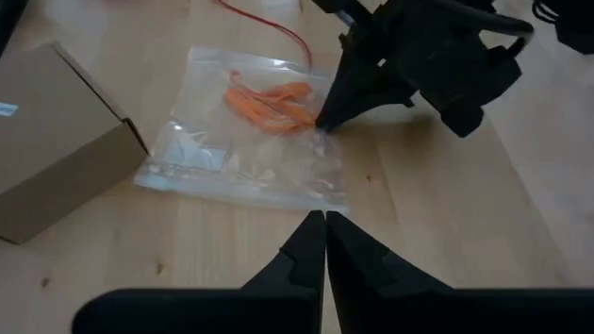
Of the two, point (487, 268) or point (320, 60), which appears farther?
point (320, 60)

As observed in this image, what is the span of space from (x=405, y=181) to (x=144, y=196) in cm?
21.2

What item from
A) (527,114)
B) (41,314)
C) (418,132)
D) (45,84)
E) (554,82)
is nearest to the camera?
(41,314)

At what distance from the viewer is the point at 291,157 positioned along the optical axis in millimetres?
262

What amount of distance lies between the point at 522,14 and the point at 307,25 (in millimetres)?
301

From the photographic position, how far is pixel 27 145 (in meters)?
0.188

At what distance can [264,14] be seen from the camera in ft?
1.161

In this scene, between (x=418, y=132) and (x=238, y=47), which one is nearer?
(x=418, y=132)

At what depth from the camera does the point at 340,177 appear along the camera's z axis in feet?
0.841

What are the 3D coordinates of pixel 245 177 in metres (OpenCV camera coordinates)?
(-0.042, 0.009, 0.248)

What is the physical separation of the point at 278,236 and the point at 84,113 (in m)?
0.157

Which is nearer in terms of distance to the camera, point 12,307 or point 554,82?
point 12,307

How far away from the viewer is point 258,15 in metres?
0.352

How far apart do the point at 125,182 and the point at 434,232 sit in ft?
0.805

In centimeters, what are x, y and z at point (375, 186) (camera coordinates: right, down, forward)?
(6.6, 1.6, 25.5)

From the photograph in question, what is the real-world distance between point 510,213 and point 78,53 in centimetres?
42.6

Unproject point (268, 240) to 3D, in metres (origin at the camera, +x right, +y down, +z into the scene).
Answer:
(-0.021, 0.054, 0.224)

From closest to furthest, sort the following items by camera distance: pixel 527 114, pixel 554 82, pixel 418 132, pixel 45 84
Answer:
pixel 45 84
pixel 418 132
pixel 527 114
pixel 554 82

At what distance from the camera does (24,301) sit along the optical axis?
0.624ft

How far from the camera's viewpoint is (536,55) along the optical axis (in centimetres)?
36.7

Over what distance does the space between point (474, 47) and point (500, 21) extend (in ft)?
0.060

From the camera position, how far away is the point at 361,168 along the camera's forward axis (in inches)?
10.37

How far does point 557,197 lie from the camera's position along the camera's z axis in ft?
0.878
